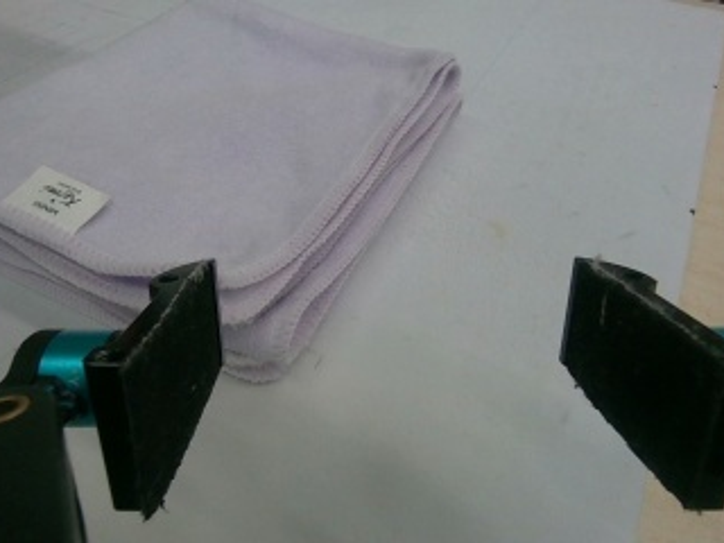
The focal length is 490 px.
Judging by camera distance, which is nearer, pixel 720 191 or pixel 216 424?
pixel 216 424

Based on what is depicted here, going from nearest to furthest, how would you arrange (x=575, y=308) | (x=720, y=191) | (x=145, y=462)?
(x=145, y=462) → (x=575, y=308) → (x=720, y=191)

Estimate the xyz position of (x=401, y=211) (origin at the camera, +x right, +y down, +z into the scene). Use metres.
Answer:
(0.017, -0.026, 0.218)

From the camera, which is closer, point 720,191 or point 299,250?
point 299,250

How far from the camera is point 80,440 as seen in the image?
0.471ft

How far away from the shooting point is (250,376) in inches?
6.38

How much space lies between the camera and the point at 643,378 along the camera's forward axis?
0.261 ft

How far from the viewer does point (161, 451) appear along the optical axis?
0.07 metres

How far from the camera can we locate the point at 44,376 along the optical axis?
7.1 cm

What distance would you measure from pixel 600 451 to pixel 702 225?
0.420 ft

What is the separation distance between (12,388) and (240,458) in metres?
0.09

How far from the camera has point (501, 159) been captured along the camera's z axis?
244mm

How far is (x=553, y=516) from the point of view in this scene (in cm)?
13.7

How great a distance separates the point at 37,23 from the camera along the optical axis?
0.34 metres

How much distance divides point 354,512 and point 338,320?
0.07 meters

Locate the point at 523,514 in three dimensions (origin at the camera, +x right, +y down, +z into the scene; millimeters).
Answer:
(45, 67, 138)

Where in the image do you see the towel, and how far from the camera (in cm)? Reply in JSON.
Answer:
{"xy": [204, 148], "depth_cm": 19.6}

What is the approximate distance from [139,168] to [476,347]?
0.464 ft
